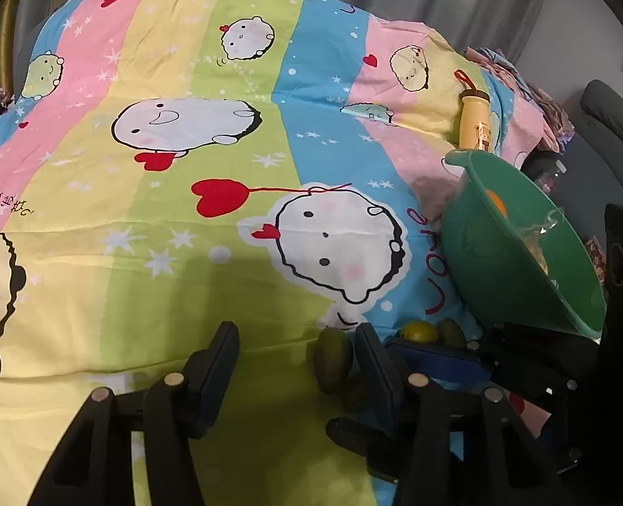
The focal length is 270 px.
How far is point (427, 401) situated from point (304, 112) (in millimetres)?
345

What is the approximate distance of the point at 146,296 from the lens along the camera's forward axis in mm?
114

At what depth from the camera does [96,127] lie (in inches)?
7.44

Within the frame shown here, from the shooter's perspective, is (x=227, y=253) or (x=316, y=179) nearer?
(x=227, y=253)

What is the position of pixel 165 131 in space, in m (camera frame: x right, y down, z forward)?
(-0.139, -0.119, 0.209)

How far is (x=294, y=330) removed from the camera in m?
0.129

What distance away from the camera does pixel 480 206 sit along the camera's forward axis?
149 mm

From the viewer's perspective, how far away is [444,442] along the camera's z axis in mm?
48

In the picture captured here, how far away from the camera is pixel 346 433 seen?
83 millimetres

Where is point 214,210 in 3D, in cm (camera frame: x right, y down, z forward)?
(-6.3, -2.8, 16.4)

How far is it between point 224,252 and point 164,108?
0.226 metres

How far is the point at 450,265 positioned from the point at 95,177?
28.8cm

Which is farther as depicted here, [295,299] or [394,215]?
[394,215]

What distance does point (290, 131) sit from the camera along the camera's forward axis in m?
0.264

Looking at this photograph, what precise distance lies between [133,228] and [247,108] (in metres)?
0.219

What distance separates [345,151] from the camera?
268 mm

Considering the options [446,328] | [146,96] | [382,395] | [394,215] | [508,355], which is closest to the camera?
[382,395]

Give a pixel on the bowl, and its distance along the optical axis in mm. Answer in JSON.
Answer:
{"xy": [512, 281], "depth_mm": 129}
